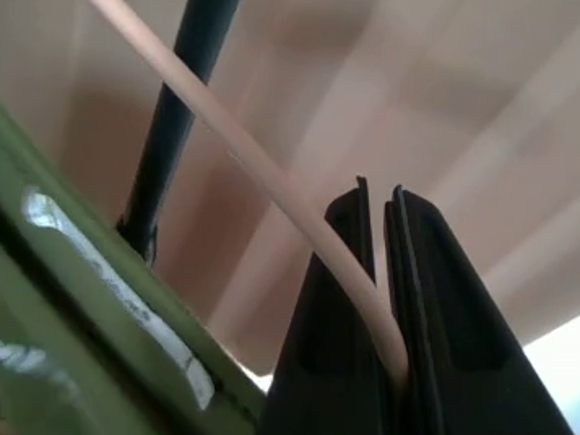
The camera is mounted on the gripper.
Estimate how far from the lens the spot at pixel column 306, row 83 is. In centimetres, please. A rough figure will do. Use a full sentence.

In this image, the depth of the spot at pixel column 306, row 83 is roughly 55 cm.

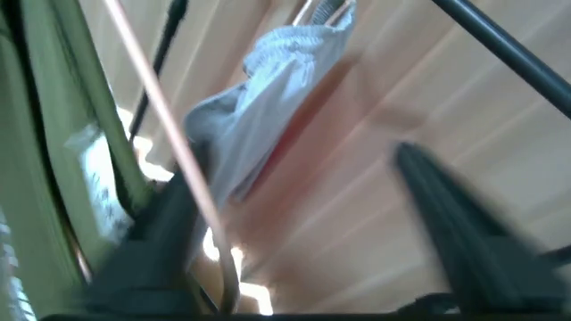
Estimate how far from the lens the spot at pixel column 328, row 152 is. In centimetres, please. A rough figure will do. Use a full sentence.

In this image, the depth of the spot at pixel column 328, row 152 is roughly 71 cm.

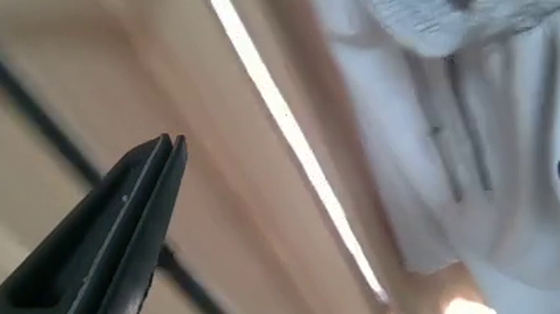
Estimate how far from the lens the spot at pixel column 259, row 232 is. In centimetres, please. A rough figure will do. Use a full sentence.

In this image, the depth of the spot at pixel column 259, row 232 is roughly 85 cm.

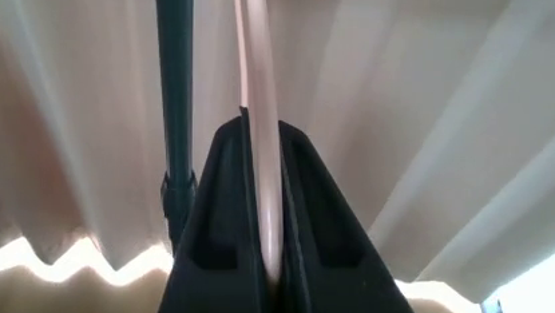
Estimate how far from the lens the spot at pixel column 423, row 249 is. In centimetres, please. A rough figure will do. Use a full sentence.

In this image, the depth of the spot at pixel column 423, row 249 is roughly 109 cm.

